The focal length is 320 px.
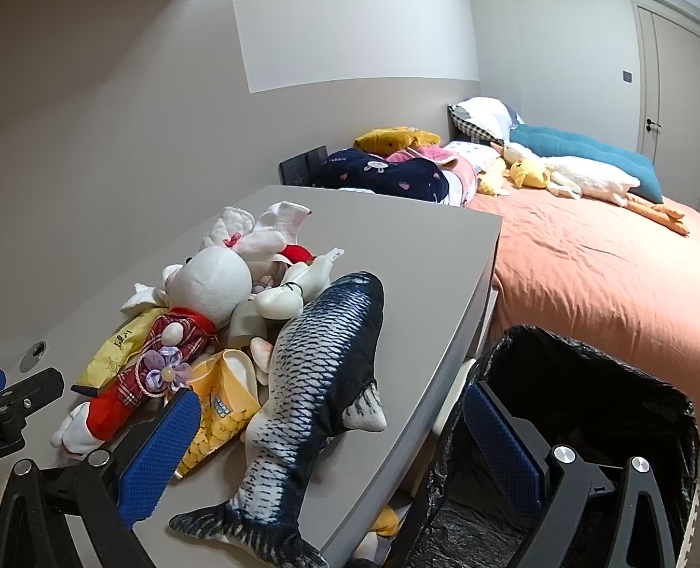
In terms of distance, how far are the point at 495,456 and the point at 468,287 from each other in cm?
25.4

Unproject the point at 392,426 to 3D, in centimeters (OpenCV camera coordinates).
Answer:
(3.0, 9.8, 20.3)

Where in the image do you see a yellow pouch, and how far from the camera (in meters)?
(222, 407), 0.178 meters

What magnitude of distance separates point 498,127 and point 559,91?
4.066 feet

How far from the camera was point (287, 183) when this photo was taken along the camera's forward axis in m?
0.716

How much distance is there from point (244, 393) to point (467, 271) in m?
0.264

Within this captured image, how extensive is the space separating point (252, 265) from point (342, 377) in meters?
0.177

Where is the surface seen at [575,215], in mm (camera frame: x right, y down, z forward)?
(917, -286, 1038)

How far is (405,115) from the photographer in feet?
3.785

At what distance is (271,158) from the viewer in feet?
2.170

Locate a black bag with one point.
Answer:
(580, 448)

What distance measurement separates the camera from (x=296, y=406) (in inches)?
6.57

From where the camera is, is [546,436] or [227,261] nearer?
[227,261]

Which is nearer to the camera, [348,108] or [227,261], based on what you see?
[227,261]

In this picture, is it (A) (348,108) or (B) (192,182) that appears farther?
(A) (348,108)

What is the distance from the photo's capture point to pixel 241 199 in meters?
0.624

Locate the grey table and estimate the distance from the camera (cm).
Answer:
(414,241), 40.0 cm

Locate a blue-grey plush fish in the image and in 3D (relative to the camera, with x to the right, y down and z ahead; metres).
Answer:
(321, 381), at (-0.016, 0.055, 0.174)

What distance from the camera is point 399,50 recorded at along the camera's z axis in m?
1.001

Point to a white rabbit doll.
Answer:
(196, 308)

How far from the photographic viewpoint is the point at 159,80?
1.256 feet

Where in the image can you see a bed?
[612, 282]

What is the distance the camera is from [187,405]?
0.095 m
